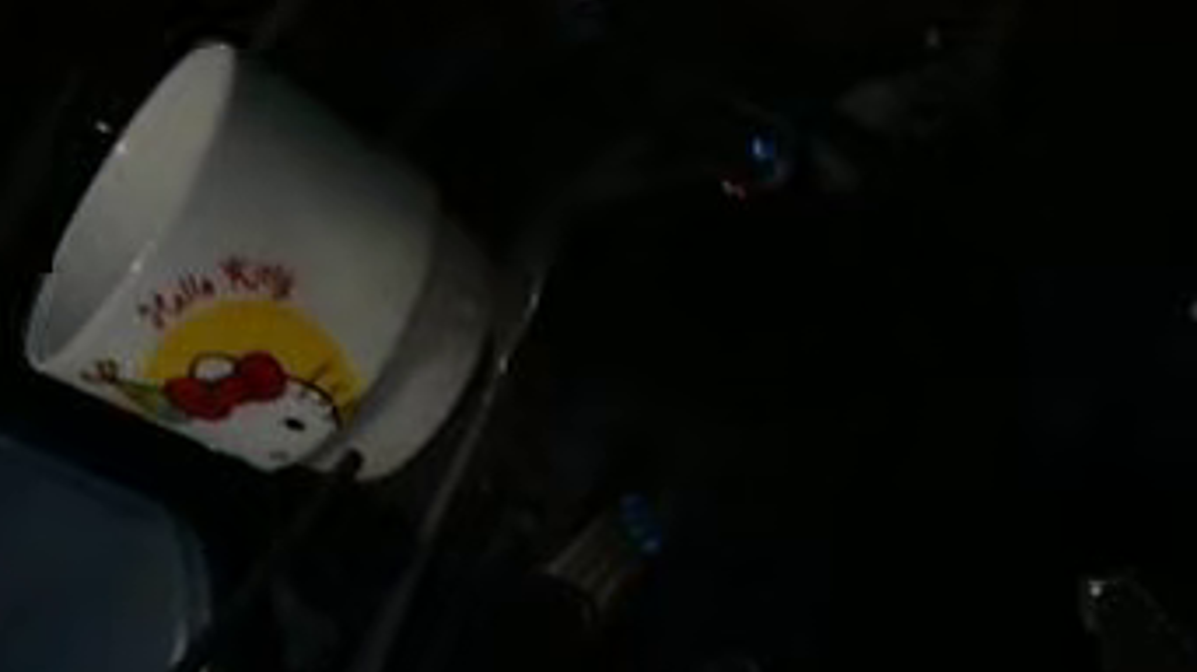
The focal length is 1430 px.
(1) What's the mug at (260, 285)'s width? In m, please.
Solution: Roughly 0.105 meters
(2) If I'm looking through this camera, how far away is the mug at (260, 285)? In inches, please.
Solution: Roughly 12.2 inches
